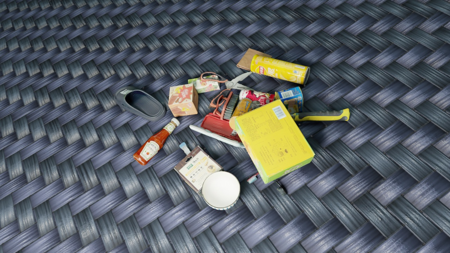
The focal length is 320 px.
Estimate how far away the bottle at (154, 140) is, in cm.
116.7
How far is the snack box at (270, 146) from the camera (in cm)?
95.9
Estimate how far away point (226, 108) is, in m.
1.11
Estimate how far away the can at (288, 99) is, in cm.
111.2
